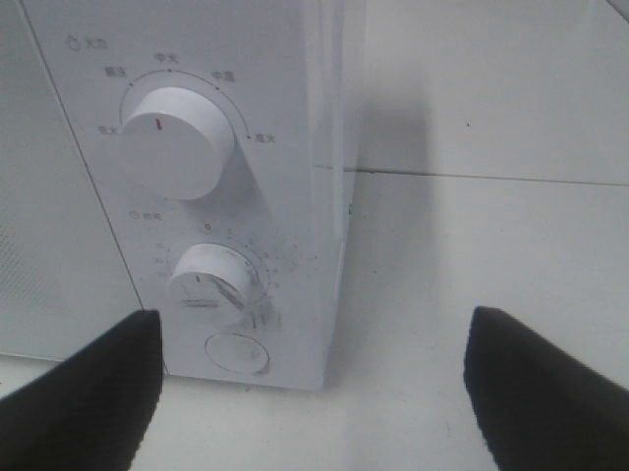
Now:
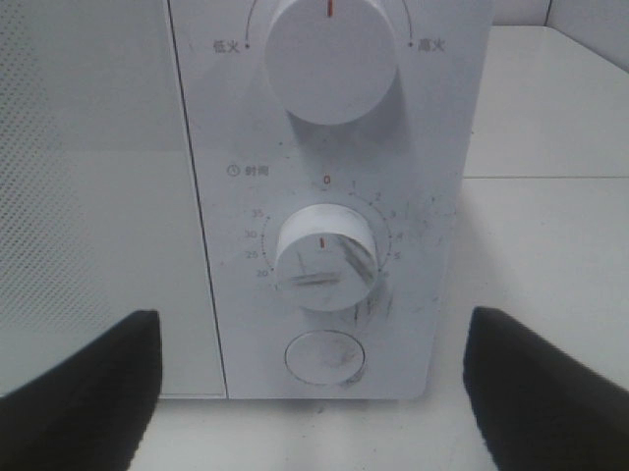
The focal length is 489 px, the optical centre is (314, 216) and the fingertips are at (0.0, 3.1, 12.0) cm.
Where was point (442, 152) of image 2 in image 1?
[294, 213]
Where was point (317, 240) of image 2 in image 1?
[194, 277]
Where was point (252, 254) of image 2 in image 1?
[162, 274]
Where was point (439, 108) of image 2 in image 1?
[283, 182]
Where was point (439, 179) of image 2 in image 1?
[296, 232]
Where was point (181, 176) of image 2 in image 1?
[96, 215]
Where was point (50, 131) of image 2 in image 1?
out of view
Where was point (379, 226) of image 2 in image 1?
[257, 262]
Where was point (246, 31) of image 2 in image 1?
[120, 121]
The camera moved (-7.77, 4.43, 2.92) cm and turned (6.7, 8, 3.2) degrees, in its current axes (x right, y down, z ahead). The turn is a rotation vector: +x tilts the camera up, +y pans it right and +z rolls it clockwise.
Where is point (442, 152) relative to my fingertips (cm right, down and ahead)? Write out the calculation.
Same point in image 1: (294, 213)
Lens distortion: small
Without the rotation = (294, 213) rotated by (-6.7, -8, -3.2) degrees = (226, 274)
Disparity in x = 226 - 442 = -216 px
Pixels from centre = 226 - 314 = -88 px
Depth = (focal length * move right - pixels from centre * move ahead) / disparity = (489 * (-7.77) - (-88) * 2.92) / (-216) = (-3799.53 - (-256.96)) / (-216) = -3542.57 / (-216) = 16.4 cm
Right of the camera = (x - centre x) * depth / focal length = (442 - 314) * 16.4 / 489 = 4.3 cm
Down from the camera = (y - centre y) * depth / focal length = (152 - 216) * 16.4 / 489 = -2.1 cm
Offset = (right, down, depth) - fingertips = (4.3, -2.1, 16.4) - (0.0, 3.1, 12.0) = (4.3, -5.2, 4.4) cm
Would closing now pinch that exact spot? no
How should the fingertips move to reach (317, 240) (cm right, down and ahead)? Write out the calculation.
Same point in image 1: (194, 277)
Lens distortion: small
Without the rotation = (194, 277) rotated by (-6.7, -8, -3.2) degrees = (120, 350)
Disparity in x = 120 - 317 = -197 px
Pixels from centre = 120 - 314 = -194 px
Depth = (focal length * move right - pixels from centre * move ahead) / disparity = (489 * (-7.77) - (-194) * 2.92) / (-197) = (-3799.53 - (-566.48)) / (-197) = -3233.05 / (-197) = 16.4 cm
Right of the camera = (x - centre x) * depth / focal length = (317 - 314) * 16.4 / 489 = 0.1 cm
Down from the camera = (y - centre y) * depth / focal length = (240 - 216) * 16.4 / 489 = 0.8 cm
Offset = (right, down, depth) - fingertips = (0.1, 0.8, 16.4) - (0.0, 3.1, 12.0) = (0.1, -2.3, 4.4) cm
Would closing now pinch that exact spot? no
